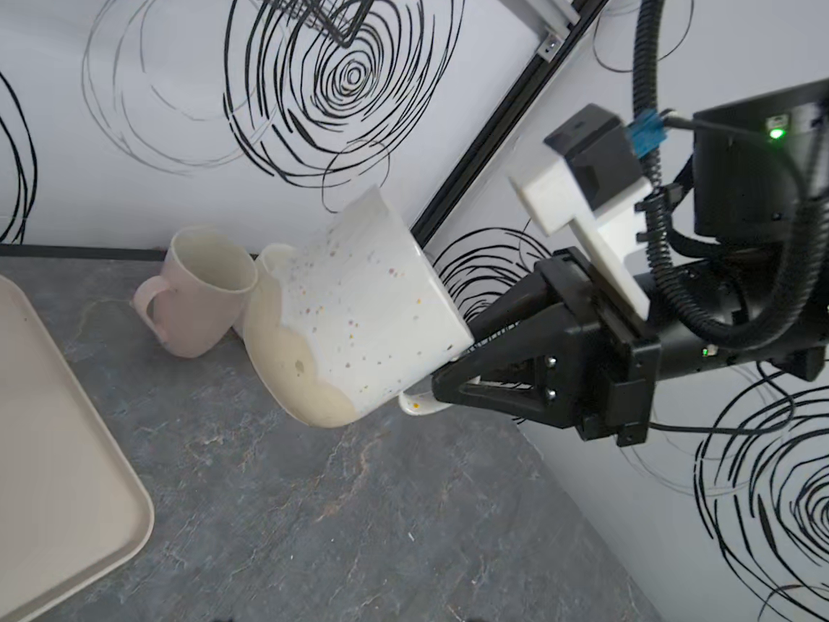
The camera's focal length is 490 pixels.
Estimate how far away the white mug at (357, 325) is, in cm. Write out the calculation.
Real size ≈ 9.3 cm
Opposite edges: (263, 379), (439, 280)
Size in the image = √((439 − 263)² + (379 − 280)²) = 202 px
Distance from the camera = focal length × real size ÷ size in the image = 490 × 9.3 ÷ 202 = 22.6 cm
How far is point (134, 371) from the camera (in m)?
0.445
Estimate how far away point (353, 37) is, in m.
0.543
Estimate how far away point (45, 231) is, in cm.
50.2
